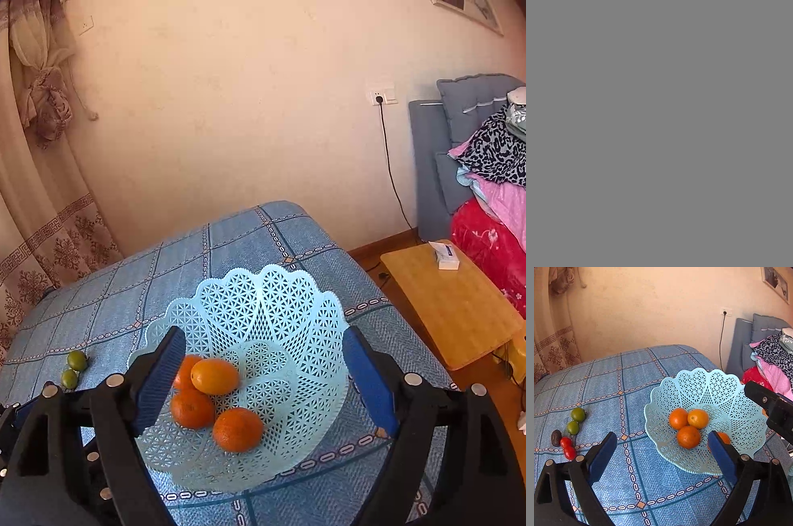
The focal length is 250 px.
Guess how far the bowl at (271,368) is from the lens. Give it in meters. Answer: Its depth is about 0.221 m.
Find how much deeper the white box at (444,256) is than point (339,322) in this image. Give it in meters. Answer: The white box at (444,256) is farther by 0.615 m.
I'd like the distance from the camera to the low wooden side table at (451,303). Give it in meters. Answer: Roughly 0.668 m.
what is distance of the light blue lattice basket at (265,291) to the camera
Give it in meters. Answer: It's about 0.262 m away.
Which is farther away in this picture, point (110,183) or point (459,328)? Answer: Probably point (110,183).
